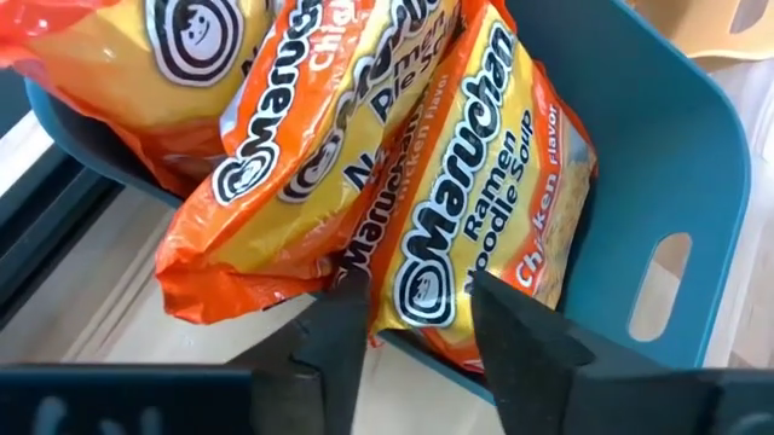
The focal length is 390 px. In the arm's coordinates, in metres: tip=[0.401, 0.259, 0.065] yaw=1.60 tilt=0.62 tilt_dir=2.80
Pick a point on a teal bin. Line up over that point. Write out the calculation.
Teal bin: pixel (648, 103)
Going straight down, the gripper lands at: (426, 289)
Offset right in the picture ~ 0.111 m
Offset up in the picture ~ 0.083 m
Picture right, in the arm's axes = (cos(yaw), sin(yaw)) = (cos(1.60), sin(1.60)) = (-0.029, 1.000)
Picture up, in the arm's axes = (-sin(yaw), cos(yaw)) = (-1.000, -0.029)
Move = offset right * picture right + offset up * picture up = 0.111 * (-0.029, 1.000) + 0.083 * (-1.000, -0.029) = (-0.086, 0.109) m
New position = tip + move = (0.401, 0.259) + (-0.086, 0.109) = (0.315, 0.368) m
Length of the move = sqrt((-0.086)**2 + 0.109**2) = 0.139 m
Lined up to begin with (within 0.02 m)? 0.139 >= 0.02, so no
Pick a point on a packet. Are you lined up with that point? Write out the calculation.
Packet: pixel (140, 61)
Going straight down, the gripper lands at: (426, 289)
Offset right in the picture ~ -0.067 m
Offset up in the picture ~ 0.041 m
Picture right, in the arm's axes = (cos(yaw), sin(yaw)) = (cos(1.60), sin(1.60)) = (-0.029, 1.000)
Picture up, in the arm's axes = (-sin(yaw), cos(yaw)) = (-1.000, -0.029)
Move = offset right * picture right + offset up * picture up = -0.067 * (-0.029, 1.000) + 0.041 * (-1.000, -0.029) = (-0.039, -0.068) m
New position = tip + move = (0.401, 0.259) + (-0.039, -0.068) = (0.362, 0.191) m
Length of the move = sqrt((-0.039)**2 + (-0.068)**2) = 0.078 m
Lined up (within 0.02 m)? 0.078 >= 0.02, so no
